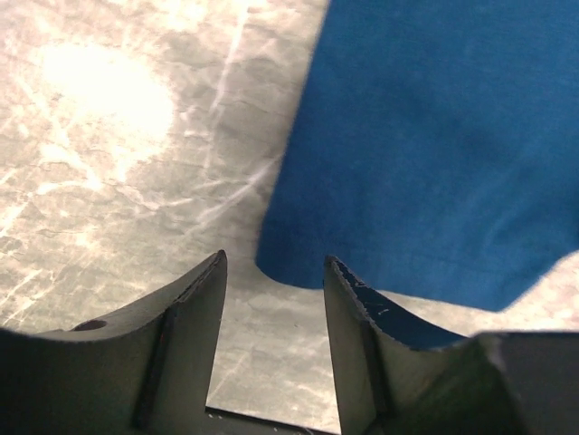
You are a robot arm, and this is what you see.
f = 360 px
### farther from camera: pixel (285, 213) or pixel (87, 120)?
pixel (285, 213)

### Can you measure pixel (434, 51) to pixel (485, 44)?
2.1cm

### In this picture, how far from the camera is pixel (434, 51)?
13.7cm

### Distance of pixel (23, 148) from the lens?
13.5cm

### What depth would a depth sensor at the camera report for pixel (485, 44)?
13.9cm

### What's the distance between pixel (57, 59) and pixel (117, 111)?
2.4cm

